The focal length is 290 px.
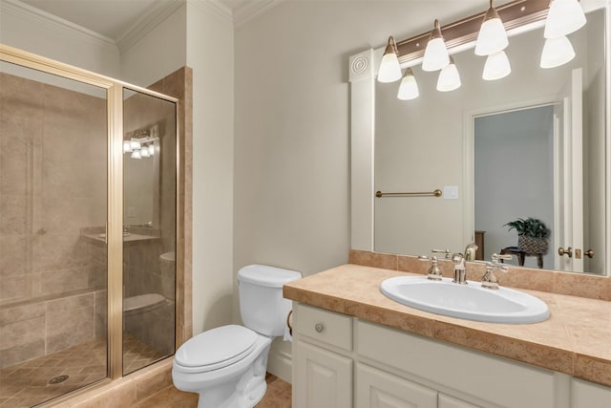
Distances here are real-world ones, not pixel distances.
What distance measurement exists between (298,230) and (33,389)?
5.57 feet

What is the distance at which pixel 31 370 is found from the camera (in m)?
1.75

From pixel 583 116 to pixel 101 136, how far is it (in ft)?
7.72

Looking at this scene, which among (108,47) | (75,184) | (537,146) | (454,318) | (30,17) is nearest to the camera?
(454,318)

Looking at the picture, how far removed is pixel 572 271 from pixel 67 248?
270 centimetres

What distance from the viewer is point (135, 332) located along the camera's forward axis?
6.01ft

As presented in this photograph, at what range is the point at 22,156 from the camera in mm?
1743

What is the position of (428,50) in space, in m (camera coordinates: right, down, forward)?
(0.52, -0.66, 1.23)

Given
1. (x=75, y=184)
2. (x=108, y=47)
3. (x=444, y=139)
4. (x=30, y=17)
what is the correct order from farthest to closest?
(x=108, y=47) → (x=30, y=17) → (x=75, y=184) → (x=444, y=139)

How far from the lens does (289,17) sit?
186cm

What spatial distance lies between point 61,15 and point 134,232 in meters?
1.88

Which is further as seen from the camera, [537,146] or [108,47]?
[108,47]

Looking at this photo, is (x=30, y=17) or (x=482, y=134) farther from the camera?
(x=30, y=17)

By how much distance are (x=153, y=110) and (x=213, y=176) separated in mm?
577

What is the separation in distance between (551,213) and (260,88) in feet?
5.87

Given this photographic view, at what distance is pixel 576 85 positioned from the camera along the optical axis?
1029 mm

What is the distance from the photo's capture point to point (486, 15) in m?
1.08

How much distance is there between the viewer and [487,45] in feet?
3.60

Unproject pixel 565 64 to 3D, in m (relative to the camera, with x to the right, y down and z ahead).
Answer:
(0.93, -0.50, 1.03)

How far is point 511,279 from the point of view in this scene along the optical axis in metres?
1.12

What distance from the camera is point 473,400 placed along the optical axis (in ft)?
2.44

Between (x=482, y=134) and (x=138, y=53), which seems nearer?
(x=482, y=134)

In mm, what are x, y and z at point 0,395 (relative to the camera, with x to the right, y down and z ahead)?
(-1662, 1040, 1566)
